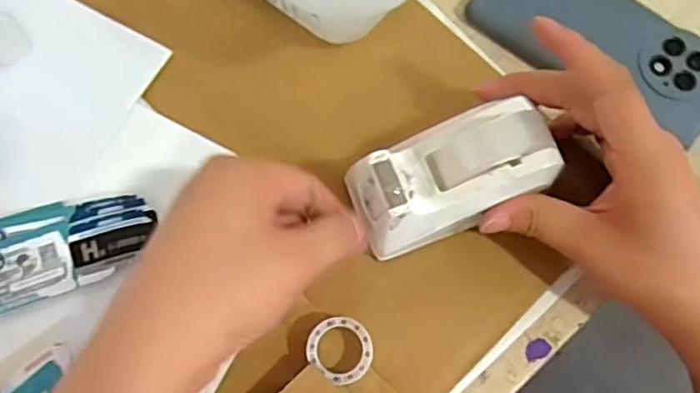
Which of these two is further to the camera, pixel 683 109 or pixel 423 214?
pixel 683 109

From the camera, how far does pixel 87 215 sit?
0.35 metres

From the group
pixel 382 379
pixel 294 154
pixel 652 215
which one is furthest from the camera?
pixel 294 154

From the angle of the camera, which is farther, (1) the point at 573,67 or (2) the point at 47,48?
(2) the point at 47,48

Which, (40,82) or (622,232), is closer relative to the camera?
(622,232)

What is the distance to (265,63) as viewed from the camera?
0.39 m

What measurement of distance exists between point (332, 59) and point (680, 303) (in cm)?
24.0

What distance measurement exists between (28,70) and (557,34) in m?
0.31

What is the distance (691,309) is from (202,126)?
0.28 meters

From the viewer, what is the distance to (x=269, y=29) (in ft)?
1.29

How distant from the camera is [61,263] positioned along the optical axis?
13.51 inches

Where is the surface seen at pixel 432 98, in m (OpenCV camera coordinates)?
(0.052, -0.062, 0.383)

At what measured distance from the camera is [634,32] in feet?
1.28

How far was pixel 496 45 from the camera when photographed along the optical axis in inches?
15.67

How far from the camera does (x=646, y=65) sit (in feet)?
1.25

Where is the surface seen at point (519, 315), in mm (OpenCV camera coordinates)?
(97, 68, 348)

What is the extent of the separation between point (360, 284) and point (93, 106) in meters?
0.20

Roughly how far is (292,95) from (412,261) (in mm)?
127

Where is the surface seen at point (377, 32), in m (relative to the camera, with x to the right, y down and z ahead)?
(0.017, -0.106, 0.393)

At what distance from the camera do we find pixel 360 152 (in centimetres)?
37.2

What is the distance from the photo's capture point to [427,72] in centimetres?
38.9

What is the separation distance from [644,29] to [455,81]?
0.13 meters

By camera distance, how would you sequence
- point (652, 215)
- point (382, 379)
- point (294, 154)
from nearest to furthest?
1. point (652, 215)
2. point (382, 379)
3. point (294, 154)
